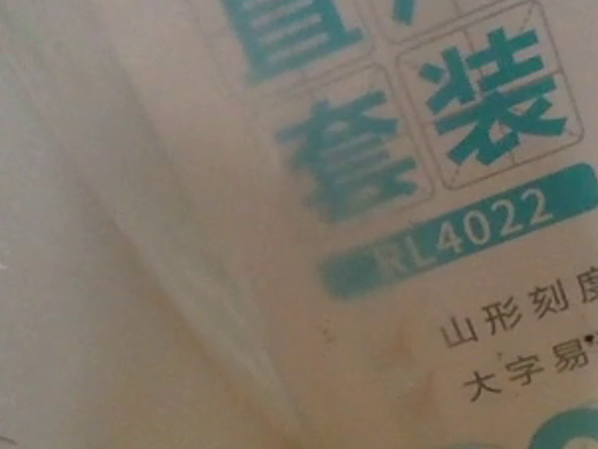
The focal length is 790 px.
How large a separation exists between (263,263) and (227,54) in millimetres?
21

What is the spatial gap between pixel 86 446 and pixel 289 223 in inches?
1.34

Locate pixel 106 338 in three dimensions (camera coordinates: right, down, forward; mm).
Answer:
(-20, 12, 87)

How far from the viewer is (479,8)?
74 millimetres

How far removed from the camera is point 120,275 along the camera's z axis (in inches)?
3.38

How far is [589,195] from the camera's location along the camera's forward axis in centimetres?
7.9

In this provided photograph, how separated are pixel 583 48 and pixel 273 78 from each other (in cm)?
3.1

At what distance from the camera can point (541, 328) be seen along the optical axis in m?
0.082

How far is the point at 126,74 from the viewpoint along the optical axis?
0.261ft

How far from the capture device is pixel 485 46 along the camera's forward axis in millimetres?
75

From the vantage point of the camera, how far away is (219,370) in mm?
89

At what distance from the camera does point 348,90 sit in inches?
3.01

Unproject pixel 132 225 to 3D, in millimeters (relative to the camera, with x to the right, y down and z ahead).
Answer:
(-17, 0, 85)

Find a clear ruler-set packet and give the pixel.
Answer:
(422,151)

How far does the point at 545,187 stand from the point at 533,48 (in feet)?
0.046
